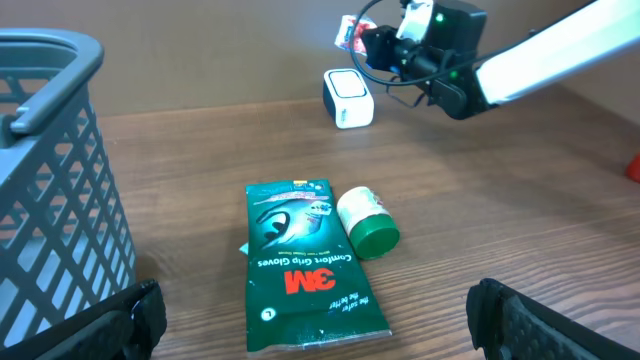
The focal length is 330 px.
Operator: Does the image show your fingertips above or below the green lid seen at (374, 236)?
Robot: below
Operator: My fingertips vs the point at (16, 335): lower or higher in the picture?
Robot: higher
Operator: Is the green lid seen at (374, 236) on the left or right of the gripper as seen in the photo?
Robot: right
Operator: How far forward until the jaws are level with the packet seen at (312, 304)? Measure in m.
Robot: 0.177 meters
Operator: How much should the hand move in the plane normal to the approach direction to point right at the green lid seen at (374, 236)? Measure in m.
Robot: 0.069 meters to the right; 0.177 meters down
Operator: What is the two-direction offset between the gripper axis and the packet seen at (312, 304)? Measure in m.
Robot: 0.009 meters to the left; 0.193 meters down
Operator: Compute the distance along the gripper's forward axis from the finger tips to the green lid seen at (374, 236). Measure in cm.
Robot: 27.6 centimeters
